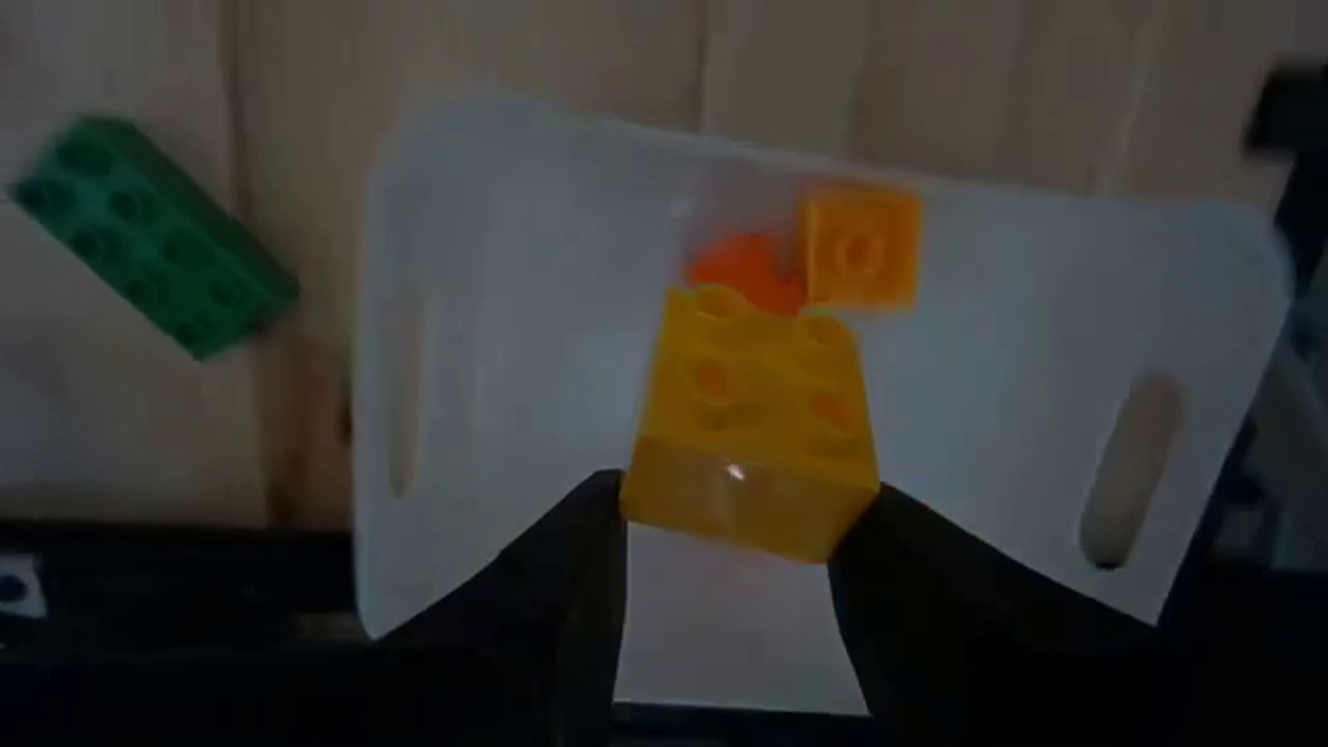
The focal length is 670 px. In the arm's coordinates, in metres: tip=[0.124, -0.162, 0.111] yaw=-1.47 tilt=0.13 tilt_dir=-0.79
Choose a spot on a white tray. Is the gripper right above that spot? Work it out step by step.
White tray: pixel (517, 312)
Where the gripper would land: (730, 496)
Error right in the image: about -0.047 m
Error up in the image: about 0.010 m
Image right, in the arm's axes = (cos(yaw), sin(yaw)) = (cos(-1.47), sin(-1.47)) = (0.101, -0.995)
Image up, in the arm's axes = (-sin(yaw), cos(yaw)) = (0.995, 0.101)
Move = error right * image right + error up * image up = -0.047 * (0.101, -0.995) + 0.010 * (0.995, 0.101) = (0.005, 0.048) m
Goal = tip + move = (0.124, -0.162) + (0.005, 0.048) = (0.129, -0.114) m
Length of the move = sqrt(0.005^2 + 0.048^2) = 0.048 m
Lined up (within 0.02 m)? 0.048 >= 0.02, so no
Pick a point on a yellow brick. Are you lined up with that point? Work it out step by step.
Yellow brick: pixel (752, 428)
Where the gripper would land: (730, 496)
Error right in the image: about -0.001 m
Error up in the image: about 0.018 m
Image right, in the arm's axes = (cos(yaw), sin(yaw)) = (cos(-1.47), sin(-1.47)) = (0.101, -0.995)
Image up, in the arm's axes = (-sin(yaw), cos(yaw)) = (0.995, 0.101)
Move = error right * image right + error up * image up = -0.001 * (0.101, -0.995) + 0.018 * (0.995, 0.101) = (0.018, 0.003) m
Goal = tip + move = (0.124, -0.162) + (0.018, 0.003) = (0.142, -0.159) m
Length of the move = sqrt(0.018^2 + 0.003^2) = 0.018 m
Lined up (within 0.02 m)? 0.018 < 0.02, so yes
